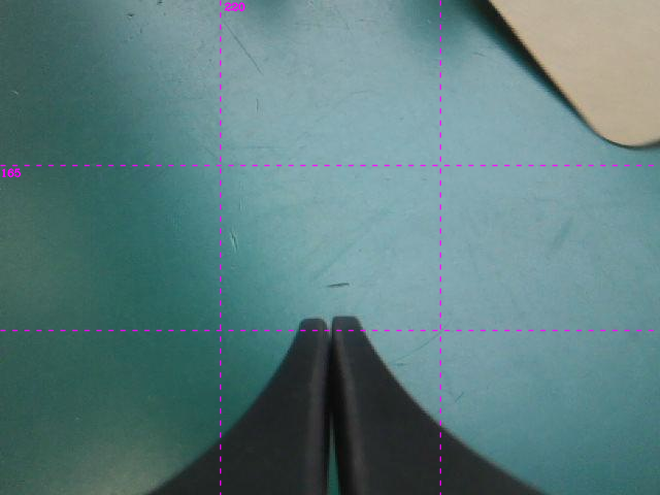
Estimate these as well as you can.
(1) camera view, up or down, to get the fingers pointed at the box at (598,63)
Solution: Up, in the image.
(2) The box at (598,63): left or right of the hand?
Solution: Confirmed: right.
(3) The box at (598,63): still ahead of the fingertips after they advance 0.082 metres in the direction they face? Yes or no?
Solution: yes
